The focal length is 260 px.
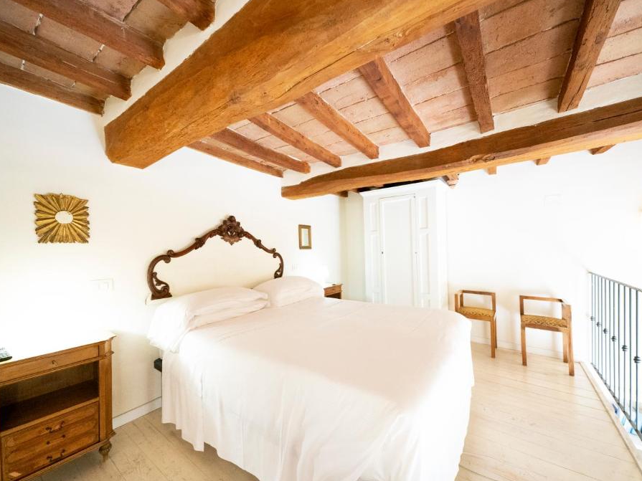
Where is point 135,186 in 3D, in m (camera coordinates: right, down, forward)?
(-1.57, -0.45, 2.13)

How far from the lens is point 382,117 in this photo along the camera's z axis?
6.94 ft

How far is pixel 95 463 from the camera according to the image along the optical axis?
1627 mm

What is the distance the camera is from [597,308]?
2.80m

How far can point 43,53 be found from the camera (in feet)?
4.48

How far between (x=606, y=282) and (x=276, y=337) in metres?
3.18

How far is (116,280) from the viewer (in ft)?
6.53

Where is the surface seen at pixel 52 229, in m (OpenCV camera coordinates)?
(-1.82, -0.07, 1.70)

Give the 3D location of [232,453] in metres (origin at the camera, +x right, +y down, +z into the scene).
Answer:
(-0.52, 1.23, 1.47)

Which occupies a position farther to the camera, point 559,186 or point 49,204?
point 559,186

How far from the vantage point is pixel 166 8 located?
1.19 metres

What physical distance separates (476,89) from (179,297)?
2622 mm

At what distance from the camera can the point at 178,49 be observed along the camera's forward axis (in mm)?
1365

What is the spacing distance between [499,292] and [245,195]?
3532 mm

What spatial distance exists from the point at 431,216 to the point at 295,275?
2040mm

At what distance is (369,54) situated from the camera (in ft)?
3.21

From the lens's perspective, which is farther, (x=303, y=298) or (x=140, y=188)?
(x=303, y=298)

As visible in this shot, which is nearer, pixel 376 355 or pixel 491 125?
pixel 376 355

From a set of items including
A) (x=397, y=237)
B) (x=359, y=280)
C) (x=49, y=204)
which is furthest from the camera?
(x=359, y=280)

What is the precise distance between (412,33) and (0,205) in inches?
95.7

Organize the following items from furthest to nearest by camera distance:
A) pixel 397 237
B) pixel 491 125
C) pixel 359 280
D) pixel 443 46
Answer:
pixel 359 280 > pixel 397 237 > pixel 491 125 > pixel 443 46

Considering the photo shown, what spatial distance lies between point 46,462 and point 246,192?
99.3 inches

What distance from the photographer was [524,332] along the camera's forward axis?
291 centimetres
